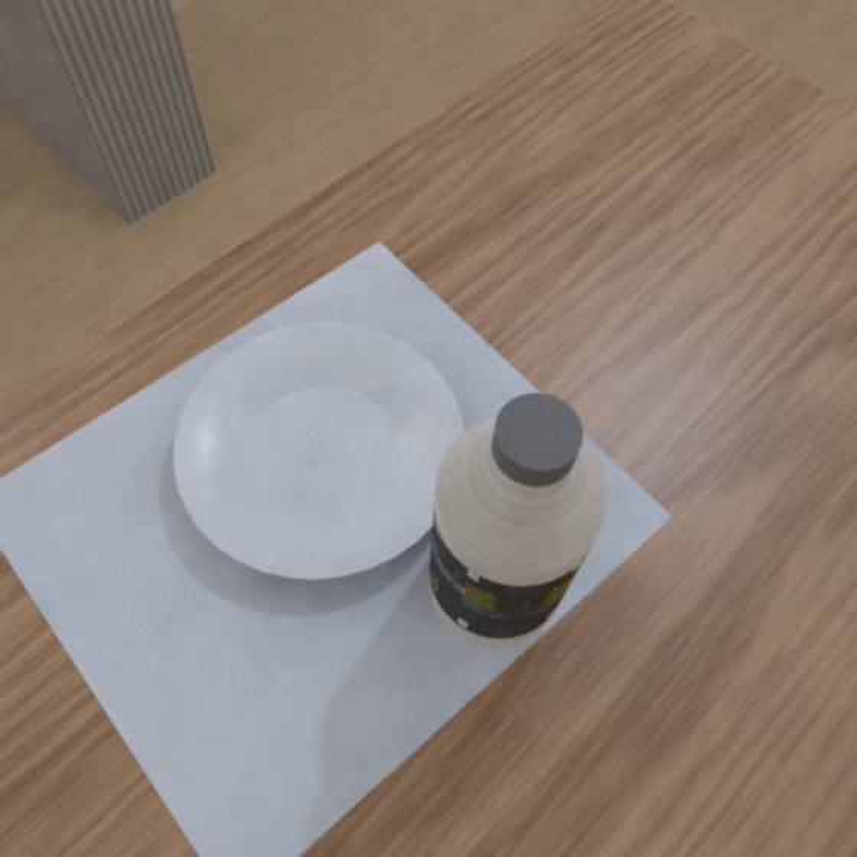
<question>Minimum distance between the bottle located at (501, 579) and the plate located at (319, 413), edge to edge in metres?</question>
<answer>0.005 metres</answer>
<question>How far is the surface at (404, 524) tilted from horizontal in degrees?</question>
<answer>27 degrees</answer>
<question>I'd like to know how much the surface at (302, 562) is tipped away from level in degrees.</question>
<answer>27 degrees</answer>
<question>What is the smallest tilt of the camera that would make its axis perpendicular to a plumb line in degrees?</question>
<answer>61 degrees</answer>
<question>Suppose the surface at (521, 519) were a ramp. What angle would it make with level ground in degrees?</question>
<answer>57 degrees</answer>
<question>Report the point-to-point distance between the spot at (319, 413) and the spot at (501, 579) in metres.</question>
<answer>0.180 metres</answer>
